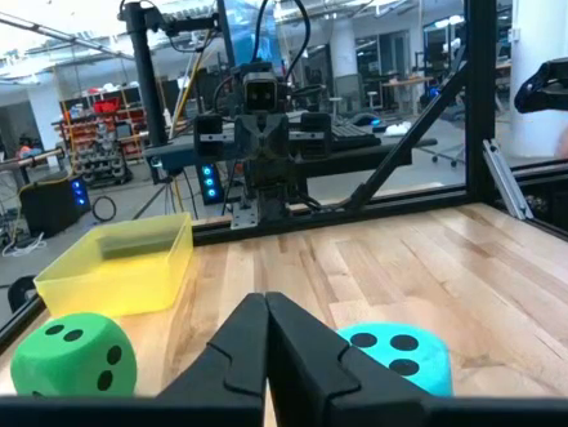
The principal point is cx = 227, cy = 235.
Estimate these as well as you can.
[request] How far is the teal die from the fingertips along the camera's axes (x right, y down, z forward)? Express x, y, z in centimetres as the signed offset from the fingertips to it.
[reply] (10.0, 5.1, 15.3)
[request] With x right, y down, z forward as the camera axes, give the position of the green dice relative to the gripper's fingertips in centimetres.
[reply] (-13.2, 8.1, 22.2)
